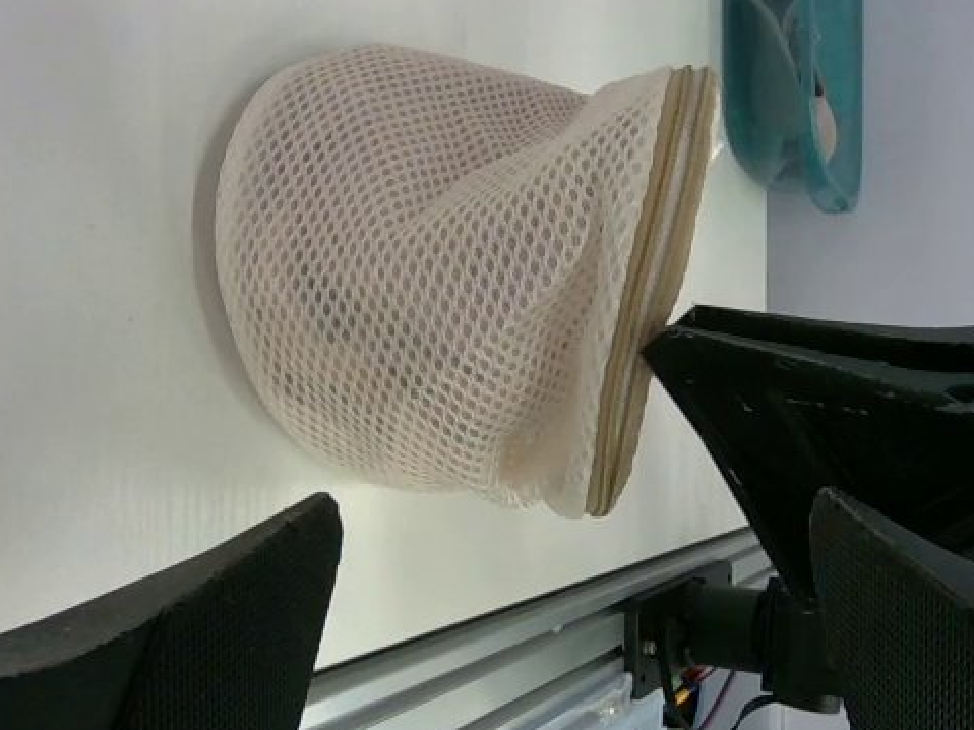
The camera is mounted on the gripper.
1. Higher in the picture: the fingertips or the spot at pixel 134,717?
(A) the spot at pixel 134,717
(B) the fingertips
(B)
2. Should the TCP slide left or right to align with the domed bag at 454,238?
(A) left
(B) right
(A)
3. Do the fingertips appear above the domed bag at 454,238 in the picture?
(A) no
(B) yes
(A)
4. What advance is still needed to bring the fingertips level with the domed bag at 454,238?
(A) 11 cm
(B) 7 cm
(A)
